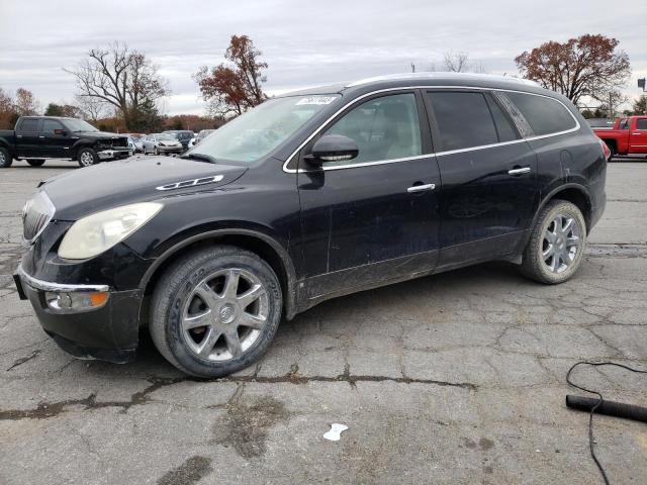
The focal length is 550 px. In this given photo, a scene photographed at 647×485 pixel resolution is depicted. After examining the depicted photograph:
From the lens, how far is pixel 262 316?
324cm

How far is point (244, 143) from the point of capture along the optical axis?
3.77 metres

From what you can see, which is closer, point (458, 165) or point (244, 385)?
point (244, 385)

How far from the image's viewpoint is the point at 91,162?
19.1 meters

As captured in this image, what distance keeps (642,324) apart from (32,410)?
391 cm

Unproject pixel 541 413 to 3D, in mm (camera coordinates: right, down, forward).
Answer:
(1098, 864, 2750)

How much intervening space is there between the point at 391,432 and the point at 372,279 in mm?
1278

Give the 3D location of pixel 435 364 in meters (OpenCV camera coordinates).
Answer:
(0.68, 0.74, 3.30)

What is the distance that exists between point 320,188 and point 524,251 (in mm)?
2148

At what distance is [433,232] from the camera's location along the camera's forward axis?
12.6 ft

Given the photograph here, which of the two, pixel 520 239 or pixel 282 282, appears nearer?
pixel 282 282

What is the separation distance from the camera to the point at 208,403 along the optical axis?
2.87m

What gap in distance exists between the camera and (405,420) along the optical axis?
8.82 feet

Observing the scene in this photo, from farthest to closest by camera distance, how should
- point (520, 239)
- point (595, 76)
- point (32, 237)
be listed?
point (595, 76) → point (520, 239) → point (32, 237)

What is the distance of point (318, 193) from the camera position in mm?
3332

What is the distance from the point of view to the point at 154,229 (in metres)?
2.82

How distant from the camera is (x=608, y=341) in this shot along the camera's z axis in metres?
3.60

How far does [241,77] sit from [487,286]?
5993 cm

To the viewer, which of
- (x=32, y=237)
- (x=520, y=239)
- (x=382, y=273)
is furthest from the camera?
(x=520, y=239)

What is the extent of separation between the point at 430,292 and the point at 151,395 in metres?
2.50

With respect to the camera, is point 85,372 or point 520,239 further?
point 520,239

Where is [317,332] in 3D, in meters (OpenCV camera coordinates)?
(-0.04, 0.63, 3.79)

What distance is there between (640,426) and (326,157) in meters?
2.17
